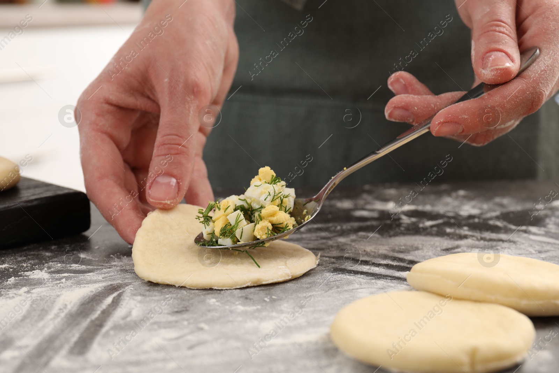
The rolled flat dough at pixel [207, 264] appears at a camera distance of 33.8 cm.
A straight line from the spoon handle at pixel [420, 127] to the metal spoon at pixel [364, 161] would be 3.1 cm long.
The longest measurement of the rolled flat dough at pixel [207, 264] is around 8.4 cm.
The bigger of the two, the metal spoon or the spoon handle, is the metal spoon.
